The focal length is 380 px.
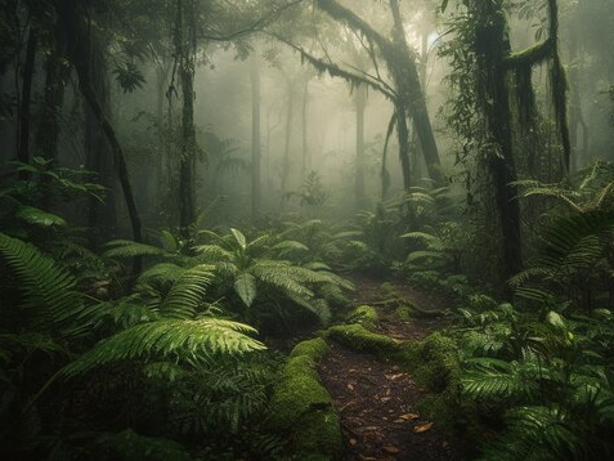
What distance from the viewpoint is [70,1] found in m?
6.01

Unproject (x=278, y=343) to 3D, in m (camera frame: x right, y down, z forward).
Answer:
(-0.37, 1.52, 5.13)

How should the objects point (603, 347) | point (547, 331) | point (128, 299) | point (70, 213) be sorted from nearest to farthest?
point (547, 331) < point (603, 347) < point (128, 299) < point (70, 213)

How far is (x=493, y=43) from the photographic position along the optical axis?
5.45 m

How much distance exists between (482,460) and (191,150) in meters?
6.18

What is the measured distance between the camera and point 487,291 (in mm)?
5843

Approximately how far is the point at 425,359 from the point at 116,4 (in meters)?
8.21

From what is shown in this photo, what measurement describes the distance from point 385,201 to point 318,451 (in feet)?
33.7

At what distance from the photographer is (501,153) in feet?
17.0

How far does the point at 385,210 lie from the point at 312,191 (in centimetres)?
496

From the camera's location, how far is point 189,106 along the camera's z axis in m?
6.61

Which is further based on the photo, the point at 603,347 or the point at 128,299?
the point at 128,299

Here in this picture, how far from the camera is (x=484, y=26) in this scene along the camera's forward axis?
17.7 ft

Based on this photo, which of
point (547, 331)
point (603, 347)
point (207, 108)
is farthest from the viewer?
point (207, 108)

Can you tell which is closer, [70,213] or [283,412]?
[283,412]

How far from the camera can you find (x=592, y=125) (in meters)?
27.6

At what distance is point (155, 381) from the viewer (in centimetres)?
290

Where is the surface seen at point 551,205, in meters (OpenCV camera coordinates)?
(3.84, -0.39, 5.63)

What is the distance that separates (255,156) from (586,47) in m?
19.8

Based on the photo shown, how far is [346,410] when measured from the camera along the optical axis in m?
3.49

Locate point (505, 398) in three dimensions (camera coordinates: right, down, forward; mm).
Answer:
(1548, 1308, 2824)

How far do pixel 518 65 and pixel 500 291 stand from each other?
135 inches
